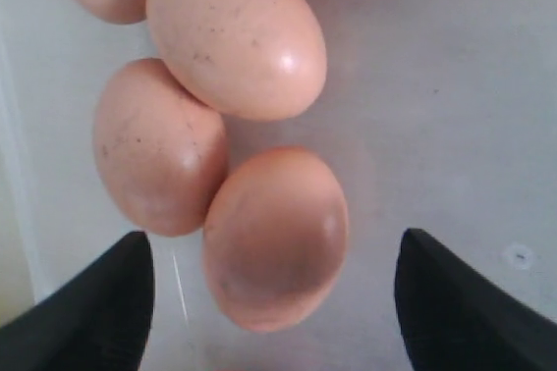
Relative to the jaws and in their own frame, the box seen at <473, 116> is 6.1 cm right, 2.6 cm up and 3.8 cm forward.
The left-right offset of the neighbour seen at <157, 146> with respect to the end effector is 3.3 cm left.
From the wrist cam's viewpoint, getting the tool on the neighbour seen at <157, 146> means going up.
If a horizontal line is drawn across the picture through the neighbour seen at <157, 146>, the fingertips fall below it.
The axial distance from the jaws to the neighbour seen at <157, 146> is 3.1 cm.
